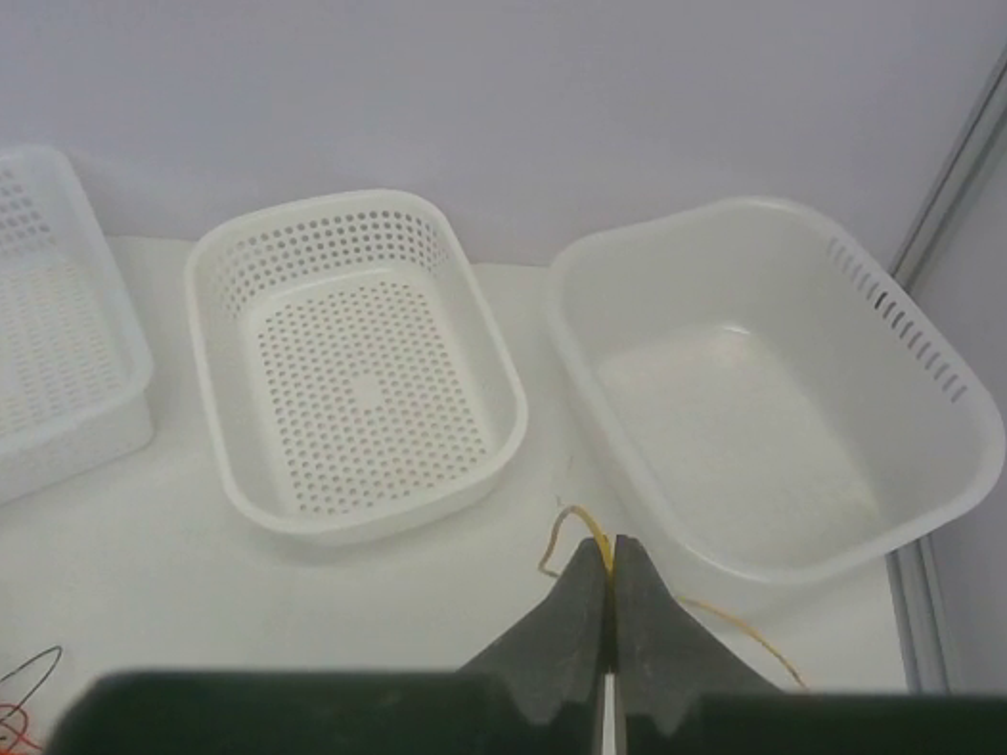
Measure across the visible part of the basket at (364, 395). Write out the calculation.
True size: about 24.5 cm
Opposite edges: (202, 403), (496, 329)
Size in pixels = sqrt((496 - 202)^2 + (403 - 329)^2) = 303 px
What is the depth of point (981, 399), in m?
0.580
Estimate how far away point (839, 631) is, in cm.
62.9
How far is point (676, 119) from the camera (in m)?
0.682
